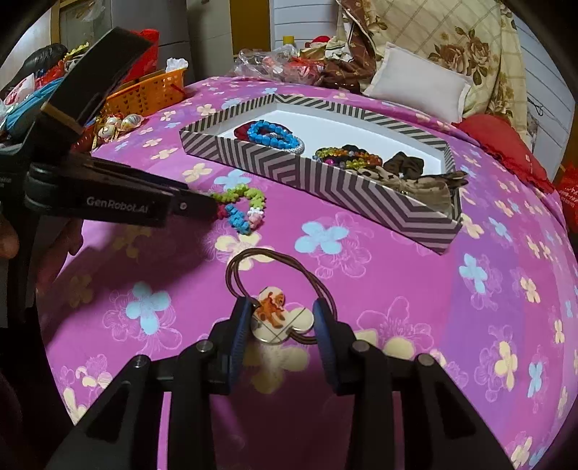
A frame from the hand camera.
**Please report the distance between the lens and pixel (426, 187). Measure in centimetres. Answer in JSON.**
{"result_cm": 16.6}

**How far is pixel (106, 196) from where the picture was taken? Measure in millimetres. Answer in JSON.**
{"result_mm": 74}

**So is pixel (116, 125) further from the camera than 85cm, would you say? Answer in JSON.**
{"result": false}

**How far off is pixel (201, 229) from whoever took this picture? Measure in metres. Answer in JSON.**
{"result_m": 0.170}

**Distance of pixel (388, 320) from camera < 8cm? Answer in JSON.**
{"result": false}

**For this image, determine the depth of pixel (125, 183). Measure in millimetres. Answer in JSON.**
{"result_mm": 83}

